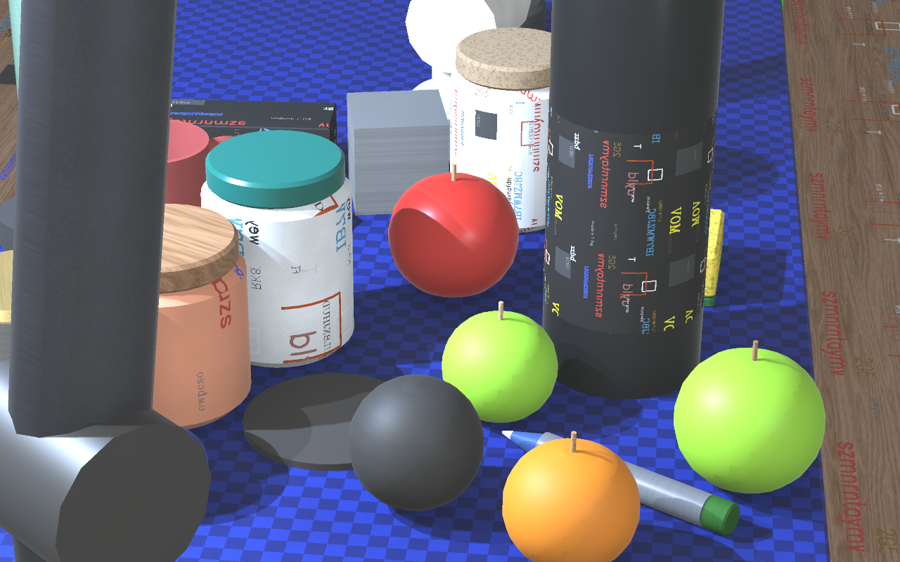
Distance from camera: which is greater, the jar near x=504, y=116 or the ball near x=415, y=442? The jar
How far into the scene is the block near x=394, y=145, counting from the camera? Roughly 1325 mm
Tell me: the spot at pixel x=820, y=365 or the spot at pixel x=498, y=383, which is nearer the camera? The spot at pixel x=498, y=383
Kindly provide the distance between the spot at pixel x=602, y=270 and the ball near x=415, y=442. Roughly 164 mm
From the camera, how far is the spot at pixel x=550, y=147? Roughly 1112 mm
For this image, determine the depth of the spot at pixel x=45, y=184. Roughly 777 mm
